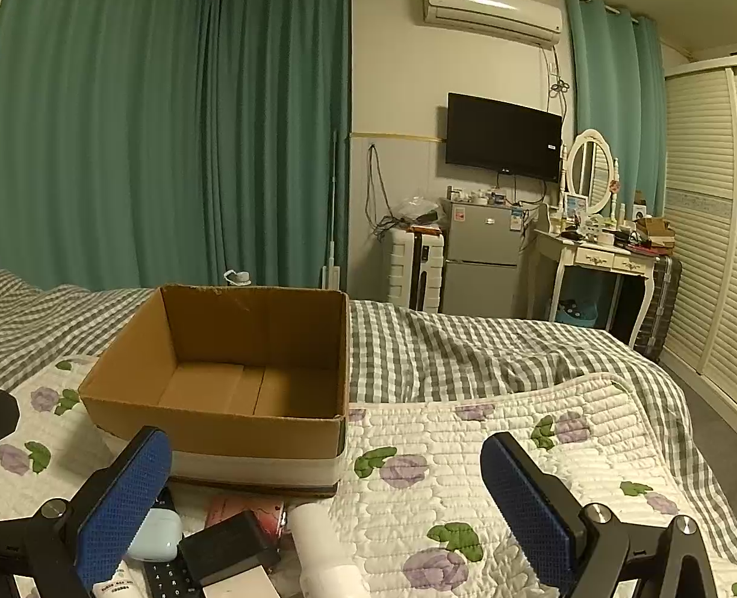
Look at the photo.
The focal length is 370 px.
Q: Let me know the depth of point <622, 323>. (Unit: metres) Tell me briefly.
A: Depth: 2.08 m.
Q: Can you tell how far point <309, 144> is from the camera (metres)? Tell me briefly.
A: 2.15 m or so.
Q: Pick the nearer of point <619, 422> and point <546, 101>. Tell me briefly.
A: Point <619, 422>, by the look of it.
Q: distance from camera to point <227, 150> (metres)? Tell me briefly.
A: About 2.14 m.
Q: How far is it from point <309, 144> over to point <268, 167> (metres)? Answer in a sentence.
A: They're about 0.29 m apart.
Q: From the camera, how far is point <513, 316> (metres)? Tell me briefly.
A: Maybe 2.21 m.
